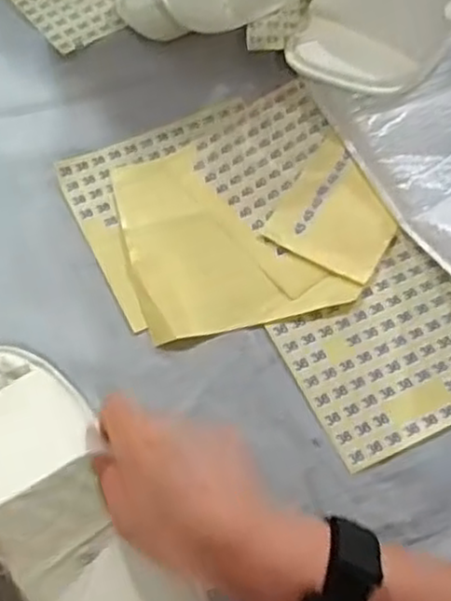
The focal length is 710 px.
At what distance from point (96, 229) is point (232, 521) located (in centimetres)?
25.1

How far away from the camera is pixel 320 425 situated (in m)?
0.47

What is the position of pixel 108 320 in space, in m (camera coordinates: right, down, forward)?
(-0.082, 0.014, 0.490)

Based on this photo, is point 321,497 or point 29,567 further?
point 321,497

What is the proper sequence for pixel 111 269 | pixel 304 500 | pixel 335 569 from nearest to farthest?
1. pixel 335 569
2. pixel 304 500
3. pixel 111 269

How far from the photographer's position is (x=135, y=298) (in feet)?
1.64

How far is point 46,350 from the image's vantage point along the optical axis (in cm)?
47.6

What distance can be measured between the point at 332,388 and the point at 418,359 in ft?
0.21

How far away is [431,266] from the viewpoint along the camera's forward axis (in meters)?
0.52

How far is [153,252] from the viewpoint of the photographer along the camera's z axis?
516mm

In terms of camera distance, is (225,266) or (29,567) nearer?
(29,567)

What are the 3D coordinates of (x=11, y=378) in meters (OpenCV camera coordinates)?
(-0.140, 0.051, 0.454)

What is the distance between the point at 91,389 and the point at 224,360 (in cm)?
9.2

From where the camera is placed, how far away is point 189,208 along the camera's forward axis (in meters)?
0.54

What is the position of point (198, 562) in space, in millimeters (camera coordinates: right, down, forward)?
(-14, 131, 356)

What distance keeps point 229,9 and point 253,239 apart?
20.5 centimetres

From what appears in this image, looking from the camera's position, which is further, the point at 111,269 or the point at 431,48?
the point at 431,48

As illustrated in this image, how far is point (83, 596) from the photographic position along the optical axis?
1.310 ft

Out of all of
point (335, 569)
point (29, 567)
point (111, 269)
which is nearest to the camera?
point (335, 569)

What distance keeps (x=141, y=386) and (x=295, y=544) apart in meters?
0.16

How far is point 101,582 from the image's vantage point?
1.318 feet

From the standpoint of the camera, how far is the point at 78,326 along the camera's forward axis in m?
0.49

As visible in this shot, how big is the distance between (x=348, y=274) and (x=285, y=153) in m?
0.12
